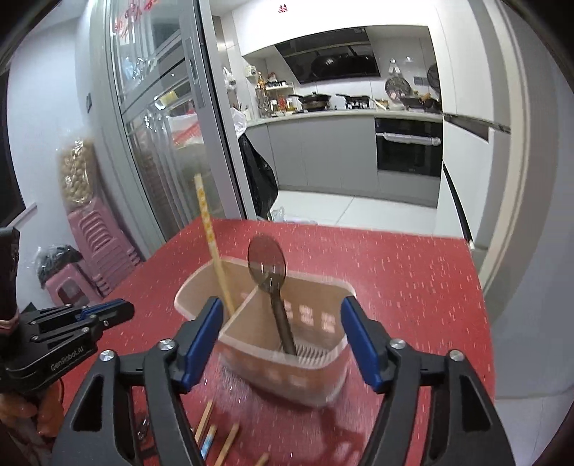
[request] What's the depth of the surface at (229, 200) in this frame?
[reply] 605 mm
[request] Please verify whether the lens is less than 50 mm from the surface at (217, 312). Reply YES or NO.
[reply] NO
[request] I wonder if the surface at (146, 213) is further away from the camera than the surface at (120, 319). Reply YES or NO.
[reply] YES
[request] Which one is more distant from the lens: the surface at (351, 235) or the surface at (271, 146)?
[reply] The surface at (271, 146)
